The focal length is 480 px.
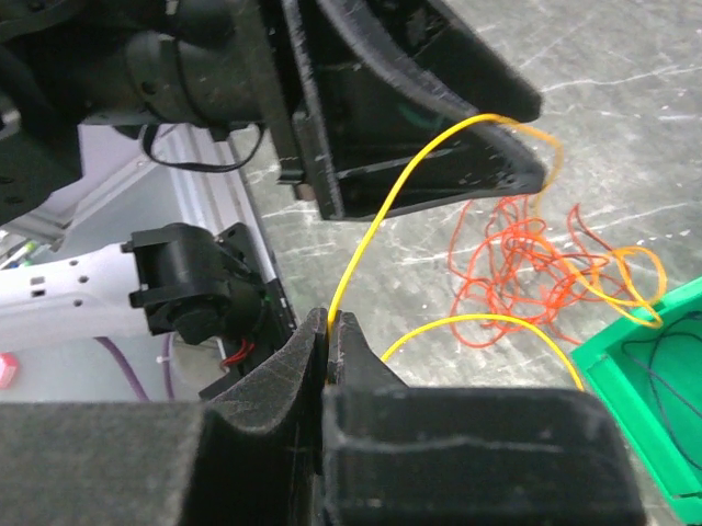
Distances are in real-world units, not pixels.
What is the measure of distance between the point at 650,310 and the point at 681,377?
8.7 centimetres

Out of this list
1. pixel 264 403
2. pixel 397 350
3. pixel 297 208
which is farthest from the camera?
pixel 297 208

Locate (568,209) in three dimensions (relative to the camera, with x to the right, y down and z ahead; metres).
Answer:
(0.184, -0.045, 0.399)

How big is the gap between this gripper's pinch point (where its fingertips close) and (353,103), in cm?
7.4

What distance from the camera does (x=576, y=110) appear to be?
420mm

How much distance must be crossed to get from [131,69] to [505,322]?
1.067ft

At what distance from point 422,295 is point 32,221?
1.798 ft

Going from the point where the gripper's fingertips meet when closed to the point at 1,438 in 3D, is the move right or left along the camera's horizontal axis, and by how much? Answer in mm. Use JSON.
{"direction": "left", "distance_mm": 18}

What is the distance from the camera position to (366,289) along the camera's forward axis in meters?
0.45

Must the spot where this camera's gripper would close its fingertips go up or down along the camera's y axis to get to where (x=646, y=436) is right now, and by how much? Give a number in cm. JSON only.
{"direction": "down", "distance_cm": 9.3}

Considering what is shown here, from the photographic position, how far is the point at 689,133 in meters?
0.38

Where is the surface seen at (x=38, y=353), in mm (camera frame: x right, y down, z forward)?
(-406, 118, 616)

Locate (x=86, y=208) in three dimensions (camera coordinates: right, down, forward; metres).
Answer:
(-0.369, -0.076, 0.660)

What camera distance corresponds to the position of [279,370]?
92mm

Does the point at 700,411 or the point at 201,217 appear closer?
the point at 700,411

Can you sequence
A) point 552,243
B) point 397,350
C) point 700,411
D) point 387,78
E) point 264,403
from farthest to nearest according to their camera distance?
point 397,350 > point 552,243 > point 700,411 > point 387,78 > point 264,403

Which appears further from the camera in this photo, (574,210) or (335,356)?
(574,210)

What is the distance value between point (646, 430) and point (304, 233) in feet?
1.12

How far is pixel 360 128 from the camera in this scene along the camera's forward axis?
0.17m

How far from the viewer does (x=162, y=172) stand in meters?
0.61

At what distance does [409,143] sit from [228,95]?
7.1cm

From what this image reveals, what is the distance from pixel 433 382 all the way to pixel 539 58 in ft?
1.05

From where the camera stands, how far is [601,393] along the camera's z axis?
322mm

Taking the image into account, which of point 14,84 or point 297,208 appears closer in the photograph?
point 14,84

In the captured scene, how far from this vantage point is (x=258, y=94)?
0.17 metres

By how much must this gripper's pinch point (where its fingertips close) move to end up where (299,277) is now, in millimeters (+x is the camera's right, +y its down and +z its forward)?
(-47, -3, 341)

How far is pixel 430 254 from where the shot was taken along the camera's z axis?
0.44 metres
